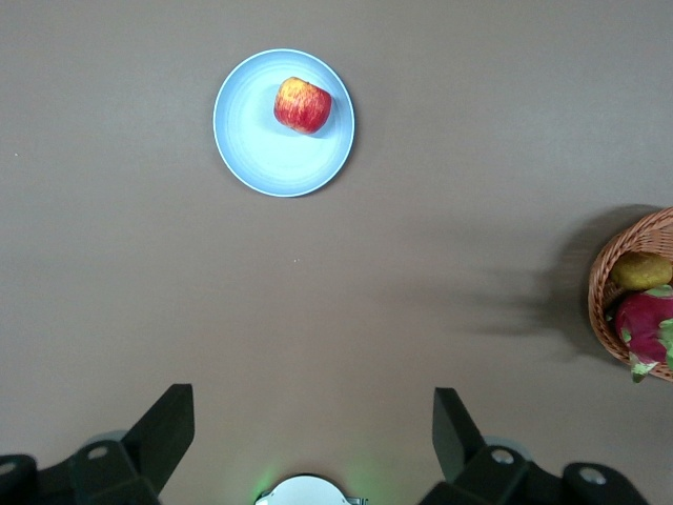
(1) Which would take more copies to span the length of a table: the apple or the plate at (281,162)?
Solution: the apple
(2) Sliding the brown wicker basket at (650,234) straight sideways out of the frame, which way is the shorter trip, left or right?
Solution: right
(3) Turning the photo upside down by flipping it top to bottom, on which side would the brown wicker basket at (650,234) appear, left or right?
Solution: right
